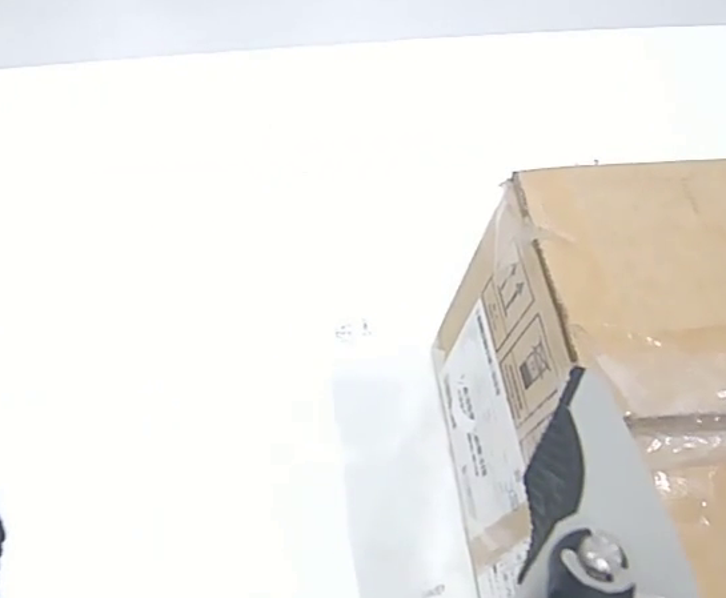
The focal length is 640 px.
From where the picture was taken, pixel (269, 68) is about 54.3 cm away.
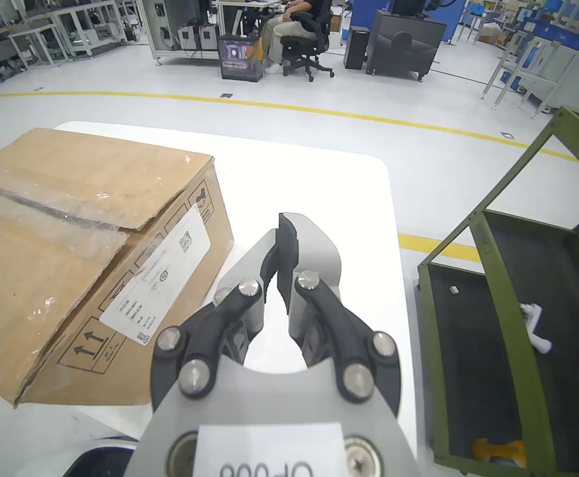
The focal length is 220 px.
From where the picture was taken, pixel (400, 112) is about 210.8 cm away.
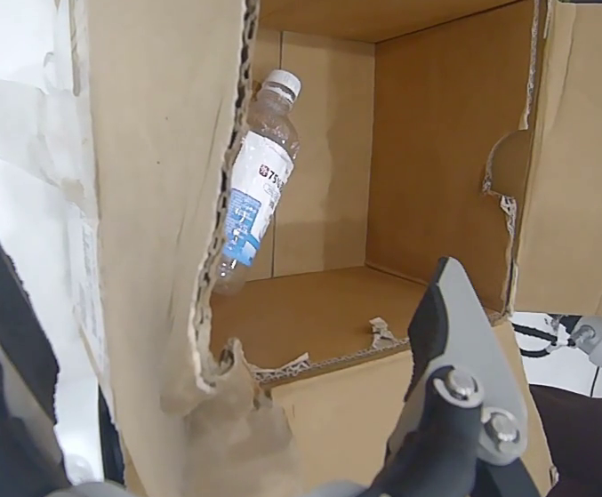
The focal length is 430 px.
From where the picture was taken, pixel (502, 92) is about 34.9 cm away.
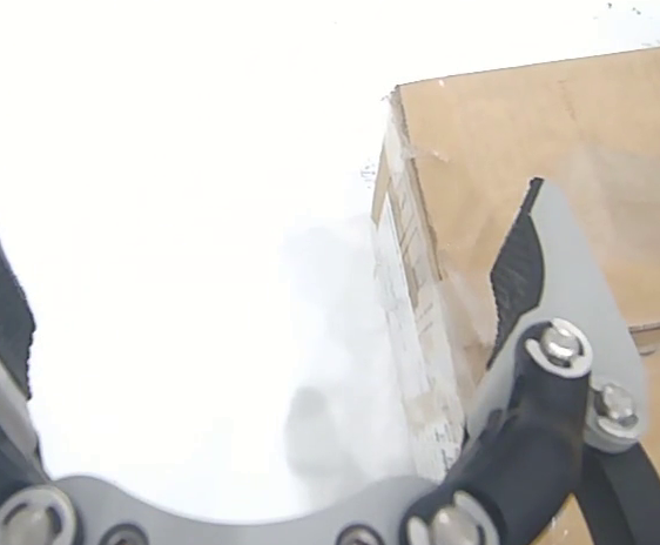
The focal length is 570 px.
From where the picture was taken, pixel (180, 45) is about 44.1 cm away.
